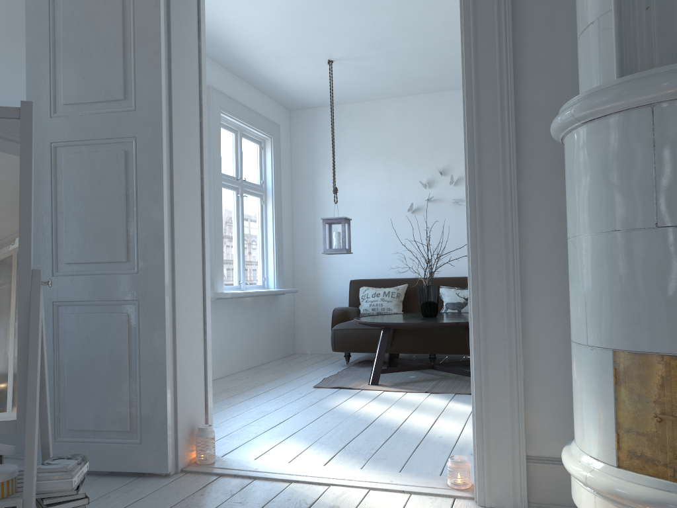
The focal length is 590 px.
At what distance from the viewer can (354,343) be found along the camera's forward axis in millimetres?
5484

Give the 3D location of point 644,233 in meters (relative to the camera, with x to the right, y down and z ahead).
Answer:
(0.78, -0.08, 1.49)

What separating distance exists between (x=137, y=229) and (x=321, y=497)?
137cm

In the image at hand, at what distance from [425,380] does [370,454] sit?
79.7 inches

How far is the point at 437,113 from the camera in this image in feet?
20.5

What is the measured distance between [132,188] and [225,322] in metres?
2.82

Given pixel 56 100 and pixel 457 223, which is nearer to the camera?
pixel 56 100

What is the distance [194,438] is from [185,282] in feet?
2.38

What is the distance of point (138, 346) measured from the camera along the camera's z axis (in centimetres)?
256

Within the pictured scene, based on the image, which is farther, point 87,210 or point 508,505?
point 87,210

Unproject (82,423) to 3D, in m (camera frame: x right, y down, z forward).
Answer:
(-1.13, 0.70, 2.60)

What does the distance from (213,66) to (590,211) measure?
4.31 m

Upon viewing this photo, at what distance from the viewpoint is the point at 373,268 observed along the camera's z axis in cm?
645

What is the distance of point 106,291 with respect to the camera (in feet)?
8.49

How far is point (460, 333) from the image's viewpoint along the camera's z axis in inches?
204

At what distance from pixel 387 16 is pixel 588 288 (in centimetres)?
340

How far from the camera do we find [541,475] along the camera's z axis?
2100 mm

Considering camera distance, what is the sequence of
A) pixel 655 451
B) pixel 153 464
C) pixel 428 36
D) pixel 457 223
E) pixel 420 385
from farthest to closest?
pixel 457 223 > pixel 428 36 > pixel 420 385 > pixel 153 464 > pixel 655 451

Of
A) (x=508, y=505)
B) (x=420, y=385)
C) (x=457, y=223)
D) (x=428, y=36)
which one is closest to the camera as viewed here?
(x=508, y=505)

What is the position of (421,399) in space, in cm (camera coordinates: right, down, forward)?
(57, 93, 402)

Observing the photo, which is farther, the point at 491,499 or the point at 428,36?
the point at 428,36

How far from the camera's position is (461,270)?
20.2ft

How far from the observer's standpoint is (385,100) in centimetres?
644
